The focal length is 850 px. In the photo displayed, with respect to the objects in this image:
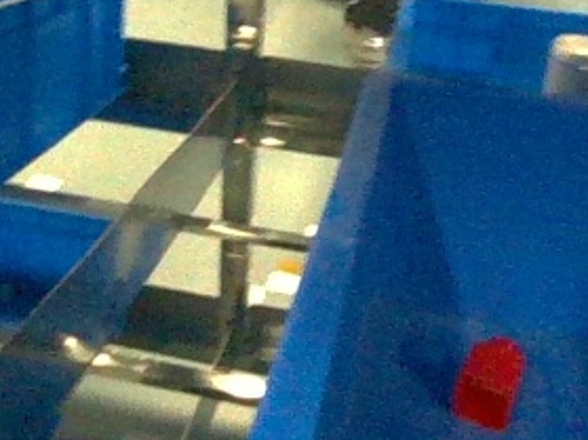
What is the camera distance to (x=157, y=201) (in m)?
0.703

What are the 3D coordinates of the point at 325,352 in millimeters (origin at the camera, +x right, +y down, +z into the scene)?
(10, 42, 276)

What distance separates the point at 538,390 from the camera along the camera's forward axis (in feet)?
1.772

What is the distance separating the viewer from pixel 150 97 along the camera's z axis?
1025 mm

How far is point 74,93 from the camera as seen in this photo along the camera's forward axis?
87.7cm

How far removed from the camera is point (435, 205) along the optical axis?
1.854ft

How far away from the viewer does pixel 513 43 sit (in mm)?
926

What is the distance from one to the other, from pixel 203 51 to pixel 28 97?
29.6 cm

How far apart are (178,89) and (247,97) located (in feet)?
0.312

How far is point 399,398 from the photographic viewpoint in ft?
1.706

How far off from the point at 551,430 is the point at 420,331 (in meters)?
0.105

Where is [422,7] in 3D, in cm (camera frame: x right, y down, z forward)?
(14.3, -23.9, 92.4)

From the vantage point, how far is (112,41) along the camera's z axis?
96.0cm

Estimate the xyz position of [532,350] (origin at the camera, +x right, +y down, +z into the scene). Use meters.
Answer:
(0.157, 0.086, 0.574)

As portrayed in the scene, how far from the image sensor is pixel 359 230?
13.70 inches
